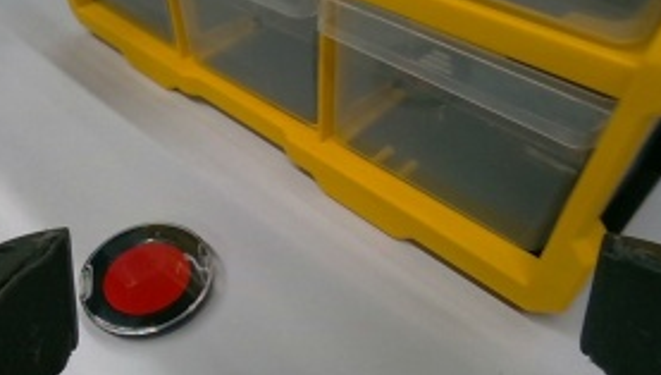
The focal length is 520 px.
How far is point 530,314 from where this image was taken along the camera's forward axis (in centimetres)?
23.3

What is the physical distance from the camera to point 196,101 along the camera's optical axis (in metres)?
0.339

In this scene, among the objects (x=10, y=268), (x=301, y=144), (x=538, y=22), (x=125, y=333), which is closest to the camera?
(x=10, y=268)

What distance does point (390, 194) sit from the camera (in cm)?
25.3

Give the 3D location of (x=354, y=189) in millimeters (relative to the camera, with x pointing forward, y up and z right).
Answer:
(263, -1, 11)

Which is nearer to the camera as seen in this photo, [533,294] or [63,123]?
[533,294]

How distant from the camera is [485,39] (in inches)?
7.17

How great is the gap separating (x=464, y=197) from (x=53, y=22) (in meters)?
0.368

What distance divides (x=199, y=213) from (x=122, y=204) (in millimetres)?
44

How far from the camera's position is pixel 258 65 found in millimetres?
286

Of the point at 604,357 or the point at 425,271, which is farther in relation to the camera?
the point at 425,271

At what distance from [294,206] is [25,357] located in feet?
0.688

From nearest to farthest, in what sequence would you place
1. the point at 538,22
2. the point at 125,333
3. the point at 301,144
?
1. the point at 538,22
2. the point at 125,333
3. the point at 301,144

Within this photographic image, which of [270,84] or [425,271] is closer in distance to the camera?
[425,271]

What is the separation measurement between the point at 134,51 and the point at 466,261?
0.260m

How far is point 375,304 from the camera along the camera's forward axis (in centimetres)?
23.5

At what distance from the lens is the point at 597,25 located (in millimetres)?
161

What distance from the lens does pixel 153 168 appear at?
0.294m

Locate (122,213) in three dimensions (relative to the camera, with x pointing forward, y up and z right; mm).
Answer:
(269, -14, -112)

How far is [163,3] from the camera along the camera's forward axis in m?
0.323

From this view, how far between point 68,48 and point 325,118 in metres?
0.245

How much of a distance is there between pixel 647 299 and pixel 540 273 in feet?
0.460

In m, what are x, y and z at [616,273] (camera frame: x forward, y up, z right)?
(0.084, -0.013, 0.044)
